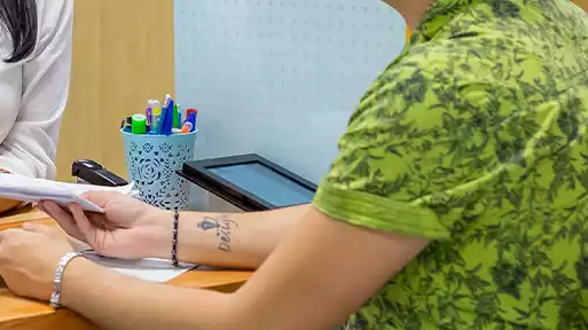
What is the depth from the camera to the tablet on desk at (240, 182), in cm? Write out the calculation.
Edge pixels: (181, 171), (316, 188)
Physical span across the line of sight ~ 18.6 cm
Apparent span = sqrt((316 - 181)**2 + (188 - 171)**2) = 136 px
Focal length ~ 1510 px
Depth = focal length * physical span / apparent span = 1510 * 18.6 / 136 = 206.5 cm
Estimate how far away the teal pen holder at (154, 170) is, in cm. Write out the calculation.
Edge pixels: (159, 134), (159, 208)
Physical span across the line of sight ~ 10.2 cm
Apparent span = 208 - 134 = 74 px
Depth = focal length * physical span / apparent span = 1510 * 10.2 / 74 = 208.1 cm
